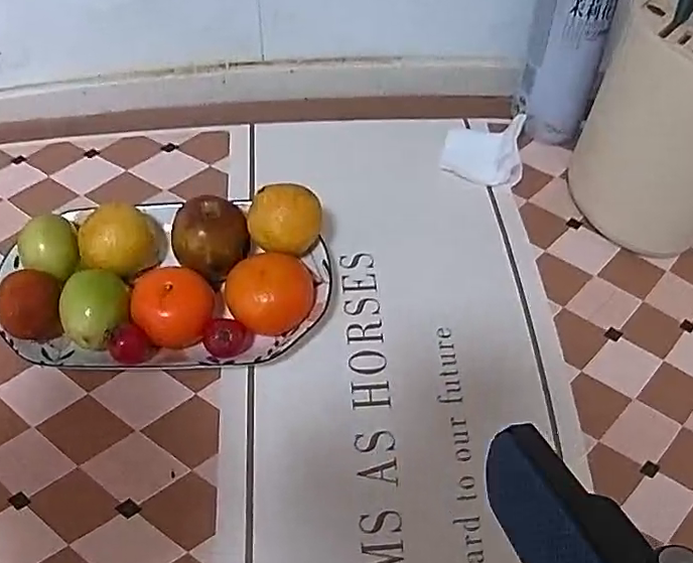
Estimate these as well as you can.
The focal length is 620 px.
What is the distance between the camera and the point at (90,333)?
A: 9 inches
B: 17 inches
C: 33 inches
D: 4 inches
B
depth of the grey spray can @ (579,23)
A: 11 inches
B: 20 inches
B
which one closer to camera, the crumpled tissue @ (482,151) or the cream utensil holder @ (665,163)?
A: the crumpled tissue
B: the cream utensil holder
B
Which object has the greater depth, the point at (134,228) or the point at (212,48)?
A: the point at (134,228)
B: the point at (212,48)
B
